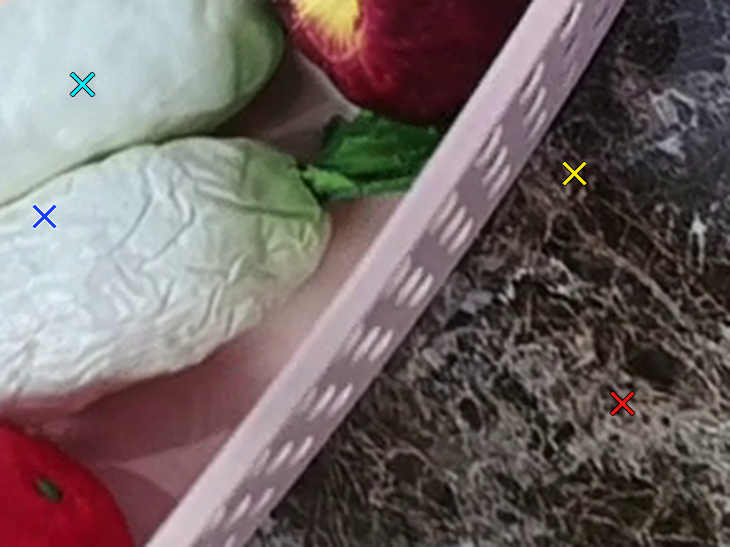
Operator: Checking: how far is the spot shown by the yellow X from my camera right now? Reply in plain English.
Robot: The camera is separated from the spot shown by the yellow X by 209 millimetres.
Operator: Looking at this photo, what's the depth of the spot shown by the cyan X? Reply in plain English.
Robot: The estimated depth of the spot shown by the cyan X from the camera is 185 millimetres.
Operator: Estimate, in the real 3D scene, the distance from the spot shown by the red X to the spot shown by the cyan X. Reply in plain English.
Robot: The distance separating the spot shown by the red X and the spot shown by the cyan X is roughly 145 millimetres.
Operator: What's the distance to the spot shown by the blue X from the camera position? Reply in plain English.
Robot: The depth of the spot shown by the blue X is 185 millimetres.
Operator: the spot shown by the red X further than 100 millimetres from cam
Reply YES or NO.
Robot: YES.
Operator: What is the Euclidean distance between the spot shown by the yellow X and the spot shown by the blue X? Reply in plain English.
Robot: Straight-line distance, the spot shown by the yellow X to the spot shown by the blue X: 126 millimetres.
